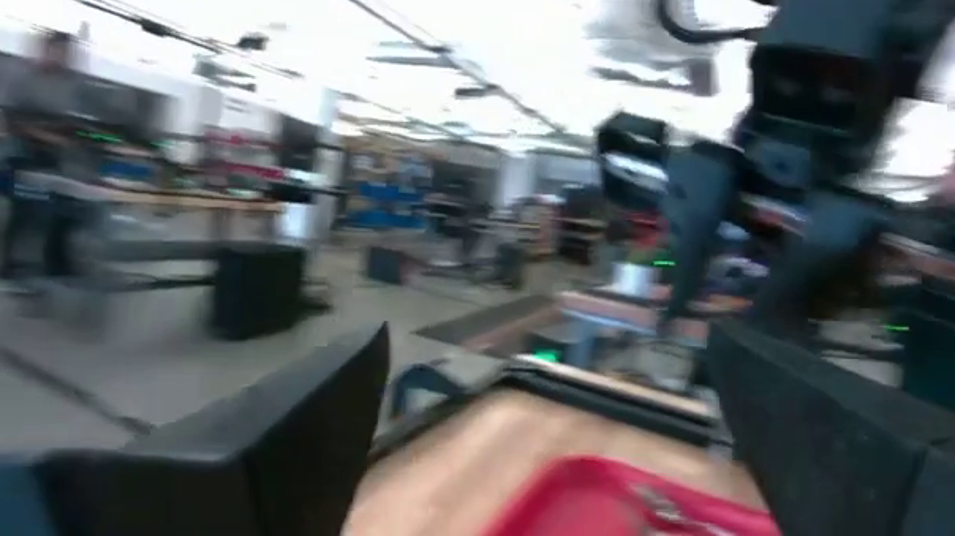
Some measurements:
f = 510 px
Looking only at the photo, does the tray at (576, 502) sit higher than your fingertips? No
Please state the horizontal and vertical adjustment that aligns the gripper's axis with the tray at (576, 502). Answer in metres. Right 0.053 metres and down 0.323 metres
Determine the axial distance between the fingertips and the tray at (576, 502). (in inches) 10.8 inches
